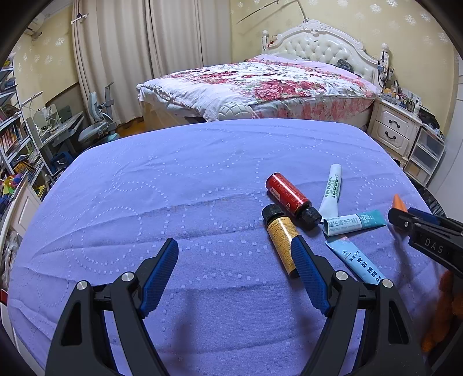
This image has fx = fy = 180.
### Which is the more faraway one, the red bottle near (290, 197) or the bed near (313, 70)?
The bed

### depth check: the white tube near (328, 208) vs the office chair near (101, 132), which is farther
The office chair

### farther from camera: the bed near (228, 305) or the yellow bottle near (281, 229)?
The yellow bottle

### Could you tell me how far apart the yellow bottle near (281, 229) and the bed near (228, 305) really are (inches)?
3.0 inches

